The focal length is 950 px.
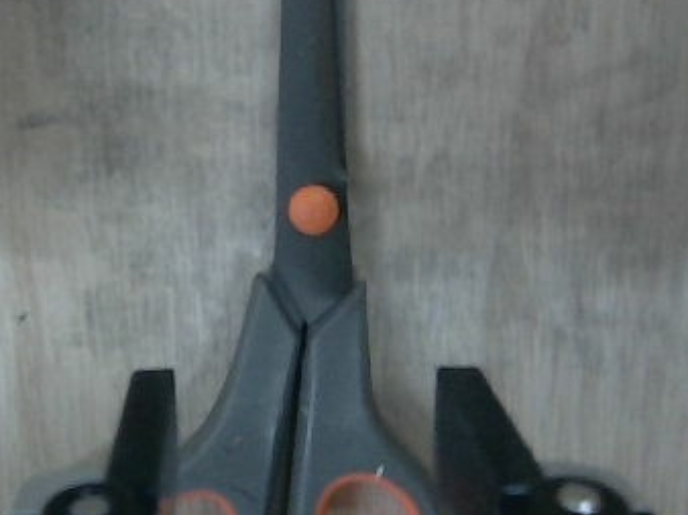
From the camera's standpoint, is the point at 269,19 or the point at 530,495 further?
the point at 269,19

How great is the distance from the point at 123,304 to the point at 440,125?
0.246ft

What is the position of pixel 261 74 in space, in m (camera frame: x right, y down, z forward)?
(-0.016, -0.036, 0.187)

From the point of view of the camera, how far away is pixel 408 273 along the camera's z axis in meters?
0.200

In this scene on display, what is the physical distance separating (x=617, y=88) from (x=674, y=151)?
0.057ft

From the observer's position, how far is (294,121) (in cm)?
18.6

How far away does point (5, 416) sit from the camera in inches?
7.95

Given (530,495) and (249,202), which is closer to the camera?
(530,495)

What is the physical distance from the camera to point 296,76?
0.604ft

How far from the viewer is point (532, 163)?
0.195 meters

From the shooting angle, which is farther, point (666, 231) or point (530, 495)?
point (666, 231)

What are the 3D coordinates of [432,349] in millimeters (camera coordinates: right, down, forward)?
(18, 19, 204)

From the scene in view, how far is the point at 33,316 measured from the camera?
0.197 meters

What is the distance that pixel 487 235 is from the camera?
0.198 metres

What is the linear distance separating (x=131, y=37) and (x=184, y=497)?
96 millimetres

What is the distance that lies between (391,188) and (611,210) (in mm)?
44

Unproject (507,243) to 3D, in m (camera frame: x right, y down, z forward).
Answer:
(0.033, -0.003, 0.199)

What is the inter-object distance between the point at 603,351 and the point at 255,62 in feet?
0.308

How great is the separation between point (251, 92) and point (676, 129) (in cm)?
8.4

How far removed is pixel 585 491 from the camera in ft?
0.364

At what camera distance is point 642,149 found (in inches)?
7.69
